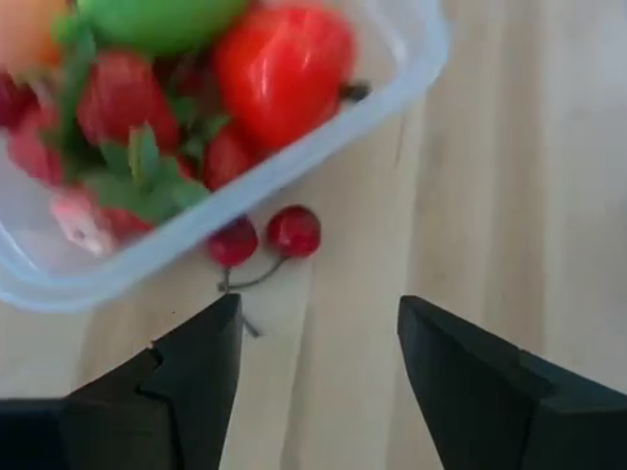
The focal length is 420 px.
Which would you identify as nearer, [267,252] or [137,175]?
[137,175]

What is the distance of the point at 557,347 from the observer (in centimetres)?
23.5

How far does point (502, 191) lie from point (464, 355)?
193 millimetres

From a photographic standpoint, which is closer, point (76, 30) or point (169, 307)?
point (76, 30)

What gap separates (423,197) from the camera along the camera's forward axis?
231 mm

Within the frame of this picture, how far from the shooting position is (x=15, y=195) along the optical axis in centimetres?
17.0

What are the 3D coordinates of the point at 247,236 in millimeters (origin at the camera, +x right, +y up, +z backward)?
(-29, -1, -183)

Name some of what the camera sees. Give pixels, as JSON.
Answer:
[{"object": "tupperware", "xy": [33, 261]}]

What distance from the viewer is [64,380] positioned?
161mm

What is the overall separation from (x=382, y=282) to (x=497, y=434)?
0.476 feet

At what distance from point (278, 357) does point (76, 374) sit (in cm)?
8.4

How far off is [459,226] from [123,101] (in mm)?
175

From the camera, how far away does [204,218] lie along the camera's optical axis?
0.123 metres

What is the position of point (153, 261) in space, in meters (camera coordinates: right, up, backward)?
(-0.046, -0.008, -0.119)

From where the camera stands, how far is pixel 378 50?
24.5 centimetres

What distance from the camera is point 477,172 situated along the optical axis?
9.62 inches

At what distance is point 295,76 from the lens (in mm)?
160

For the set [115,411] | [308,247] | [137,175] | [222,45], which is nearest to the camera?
[115,411]
